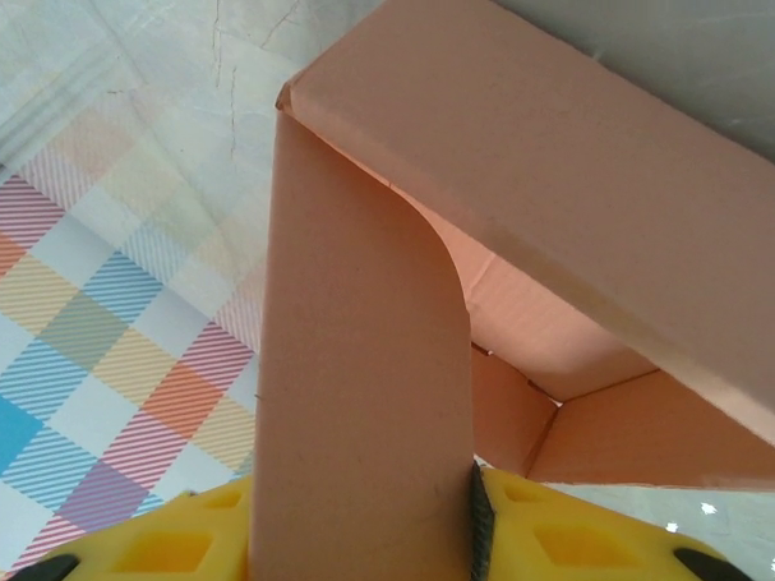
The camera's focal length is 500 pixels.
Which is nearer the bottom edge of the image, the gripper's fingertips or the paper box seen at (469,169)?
The gripper's fingertips are nearer the bottom of the image than the paper box seen at (469,169).

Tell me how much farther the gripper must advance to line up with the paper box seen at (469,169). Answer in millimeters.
Around 5 millimeters to go.

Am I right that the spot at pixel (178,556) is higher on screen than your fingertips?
No.

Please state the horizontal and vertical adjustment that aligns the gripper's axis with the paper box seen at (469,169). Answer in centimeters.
Go 1.4 centimeters to the right and 5.9 centimeters up.

